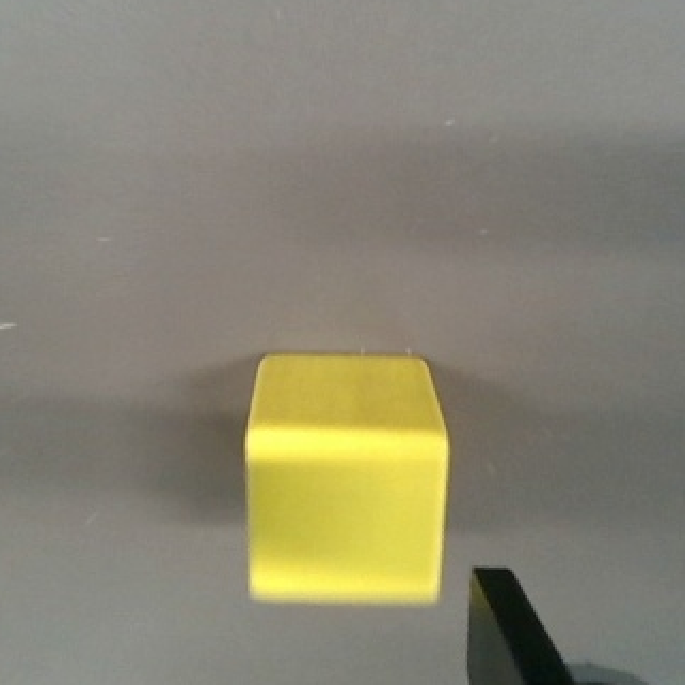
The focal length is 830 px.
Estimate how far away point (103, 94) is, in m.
0.221
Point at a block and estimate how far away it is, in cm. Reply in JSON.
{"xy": [344, 479], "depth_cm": 19.7}
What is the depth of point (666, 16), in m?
0.209
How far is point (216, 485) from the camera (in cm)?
25.6
